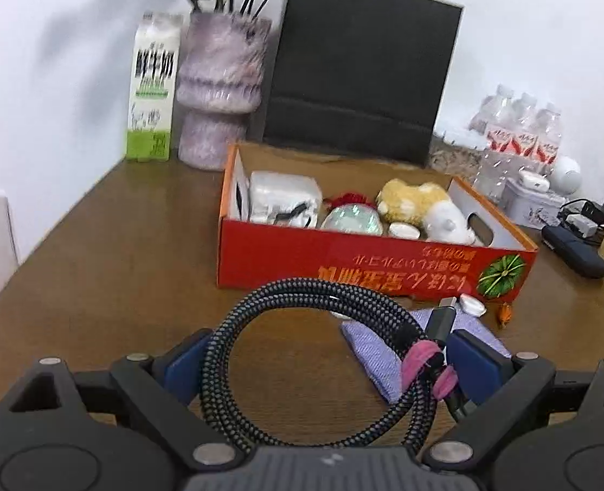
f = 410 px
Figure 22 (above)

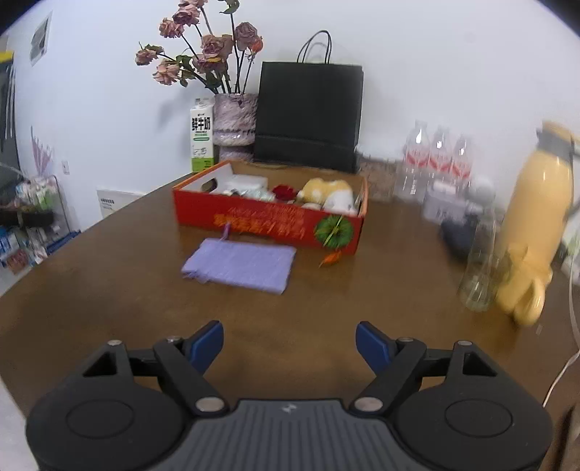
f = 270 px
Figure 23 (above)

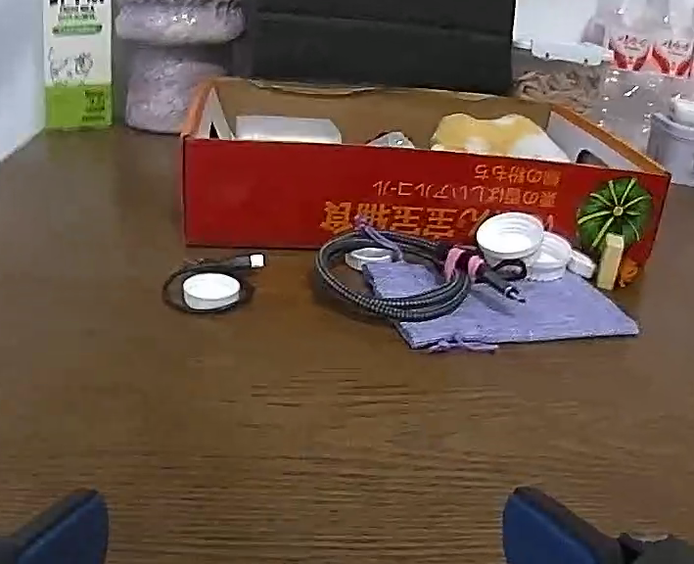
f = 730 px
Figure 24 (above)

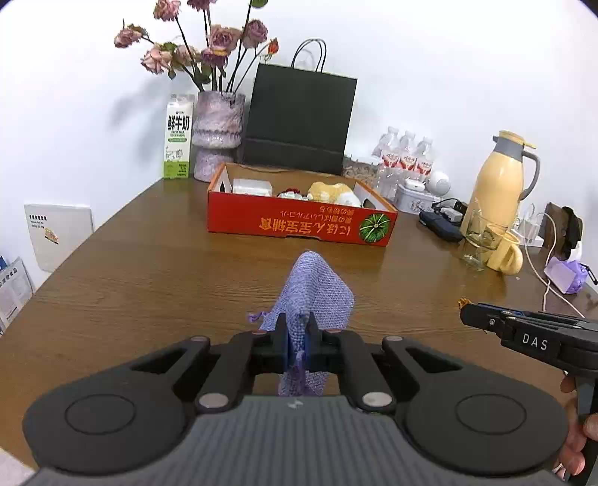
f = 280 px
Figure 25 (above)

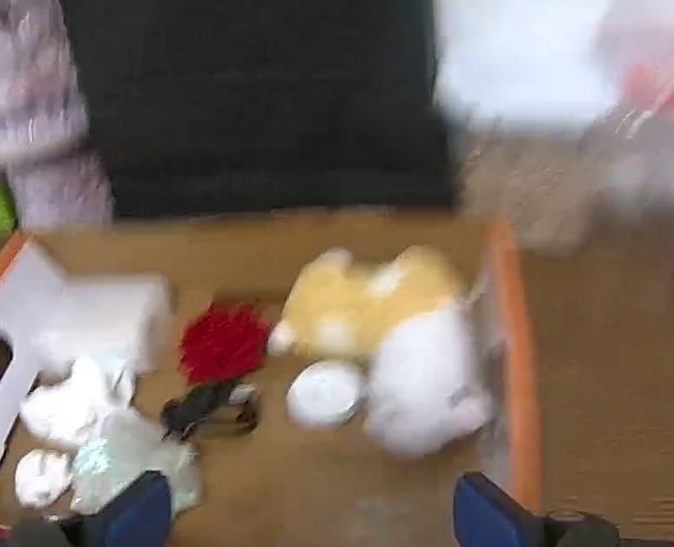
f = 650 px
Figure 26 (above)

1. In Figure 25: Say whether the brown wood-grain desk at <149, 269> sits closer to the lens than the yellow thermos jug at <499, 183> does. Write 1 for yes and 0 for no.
1
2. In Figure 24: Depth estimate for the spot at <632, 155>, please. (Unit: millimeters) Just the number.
516
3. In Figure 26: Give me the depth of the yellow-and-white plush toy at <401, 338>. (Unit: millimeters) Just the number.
342
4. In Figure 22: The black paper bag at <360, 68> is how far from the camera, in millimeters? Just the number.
538
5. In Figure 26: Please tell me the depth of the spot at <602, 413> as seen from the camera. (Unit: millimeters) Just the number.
343
